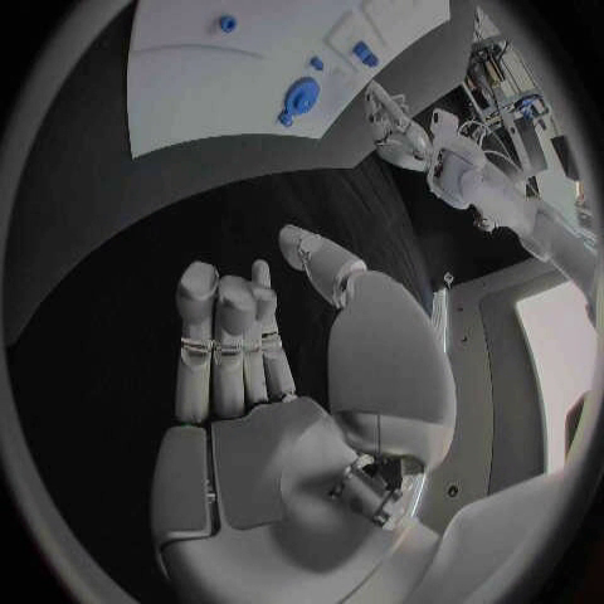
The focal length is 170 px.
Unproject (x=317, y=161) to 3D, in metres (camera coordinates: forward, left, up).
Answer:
(0.455, -0.064, 0.343)

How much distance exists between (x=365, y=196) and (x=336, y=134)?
4.051ft

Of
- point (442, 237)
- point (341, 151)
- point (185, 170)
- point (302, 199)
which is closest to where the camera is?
point (185, 170)

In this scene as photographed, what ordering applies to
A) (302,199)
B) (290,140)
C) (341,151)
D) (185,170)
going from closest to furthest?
(185,170) < (290,140) < (341,151) < (302,199)

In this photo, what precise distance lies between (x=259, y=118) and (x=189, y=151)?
0.11 m

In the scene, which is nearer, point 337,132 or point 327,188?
point 337,132

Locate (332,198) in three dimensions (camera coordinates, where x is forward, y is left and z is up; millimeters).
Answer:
(1060, -244, 558)

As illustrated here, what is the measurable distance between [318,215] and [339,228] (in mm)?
184

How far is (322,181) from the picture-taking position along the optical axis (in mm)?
1009

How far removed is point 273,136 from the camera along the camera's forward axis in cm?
25.4

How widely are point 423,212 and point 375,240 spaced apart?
2209 millimetres

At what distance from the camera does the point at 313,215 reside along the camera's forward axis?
0.93 m

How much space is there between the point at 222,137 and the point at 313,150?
10.91 inches

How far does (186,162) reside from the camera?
183 mm

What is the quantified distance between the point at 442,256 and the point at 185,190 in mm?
3867

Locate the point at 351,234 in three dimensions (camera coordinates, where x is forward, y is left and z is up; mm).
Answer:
(1148, -393, 380)

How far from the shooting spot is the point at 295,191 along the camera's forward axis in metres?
0.86

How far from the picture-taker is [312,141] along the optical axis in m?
0.34

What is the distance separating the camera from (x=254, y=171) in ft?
1.06

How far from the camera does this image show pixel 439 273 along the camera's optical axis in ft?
8.71

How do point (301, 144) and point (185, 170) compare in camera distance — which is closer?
point (185, 170)

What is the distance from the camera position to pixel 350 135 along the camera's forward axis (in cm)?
39.7

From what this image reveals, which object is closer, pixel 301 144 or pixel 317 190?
pixel 301 144
